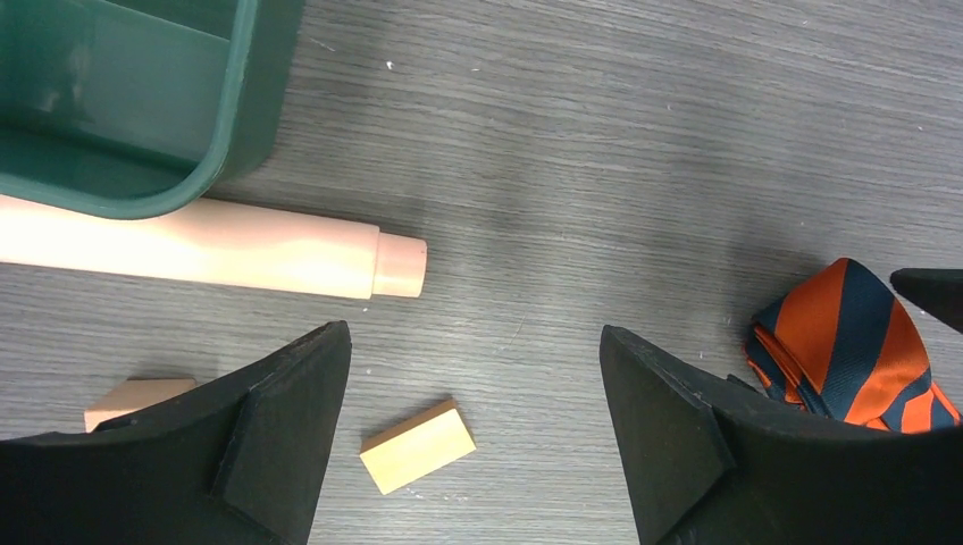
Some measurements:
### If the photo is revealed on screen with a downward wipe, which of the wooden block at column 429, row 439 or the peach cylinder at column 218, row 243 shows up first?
the peach cylinder

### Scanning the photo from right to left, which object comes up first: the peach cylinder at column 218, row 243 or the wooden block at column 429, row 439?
the wooden block

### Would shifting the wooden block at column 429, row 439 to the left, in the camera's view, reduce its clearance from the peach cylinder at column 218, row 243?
yes

